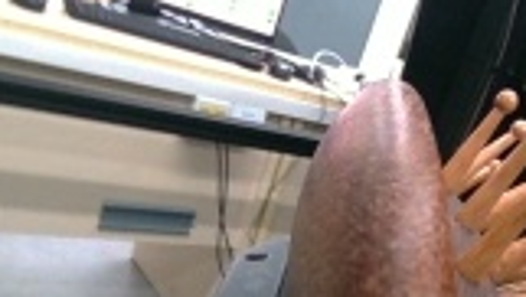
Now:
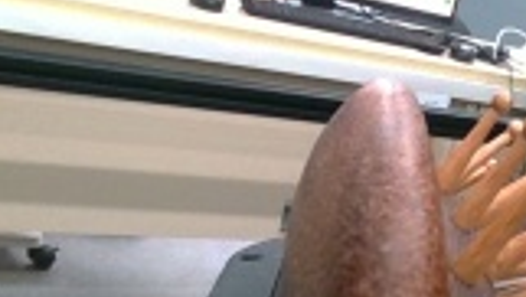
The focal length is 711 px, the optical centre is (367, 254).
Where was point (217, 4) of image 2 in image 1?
[38, 5]
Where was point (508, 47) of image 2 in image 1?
[324, 67]
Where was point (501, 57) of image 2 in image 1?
[317, 77]
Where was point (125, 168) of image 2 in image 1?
out of view
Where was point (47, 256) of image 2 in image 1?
out of view
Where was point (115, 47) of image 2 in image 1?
out of view
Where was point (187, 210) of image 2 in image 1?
out of view
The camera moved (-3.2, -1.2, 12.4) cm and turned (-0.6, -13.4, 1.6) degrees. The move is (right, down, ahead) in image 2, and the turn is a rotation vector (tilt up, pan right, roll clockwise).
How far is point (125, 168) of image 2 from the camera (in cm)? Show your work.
Match in image 1: out of view, so can't triangulate
Depth by eye ≈ 126.5 cm
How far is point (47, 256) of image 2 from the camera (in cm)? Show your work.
Match in image 1: out of view, so can't triangulate
Depth by eye ≈ 173.6 cm
